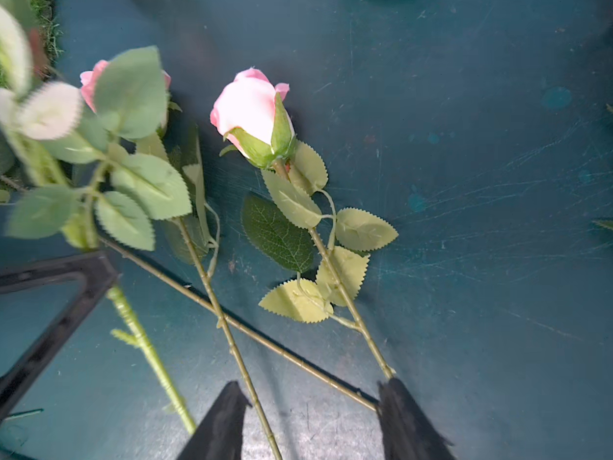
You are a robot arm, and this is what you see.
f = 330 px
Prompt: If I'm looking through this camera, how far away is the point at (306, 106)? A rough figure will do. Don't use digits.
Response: Two hundred sixty millimetres

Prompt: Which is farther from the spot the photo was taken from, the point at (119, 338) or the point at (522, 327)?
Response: The point at (119, 338)

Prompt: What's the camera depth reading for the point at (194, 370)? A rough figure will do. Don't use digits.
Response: Two hundred forty-three millimetres

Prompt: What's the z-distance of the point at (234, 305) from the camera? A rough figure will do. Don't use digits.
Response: Two hundred forty-six millimetres

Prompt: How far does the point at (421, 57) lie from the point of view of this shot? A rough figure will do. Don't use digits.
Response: Two hundred fifty-one millimetres

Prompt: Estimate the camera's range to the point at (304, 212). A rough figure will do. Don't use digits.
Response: Two hundred twenty-four millimetres

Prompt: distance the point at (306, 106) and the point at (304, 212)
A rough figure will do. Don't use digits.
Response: Eighty-eight millimetres

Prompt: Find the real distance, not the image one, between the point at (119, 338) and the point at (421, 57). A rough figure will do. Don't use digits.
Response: Three hundred seven millimetres

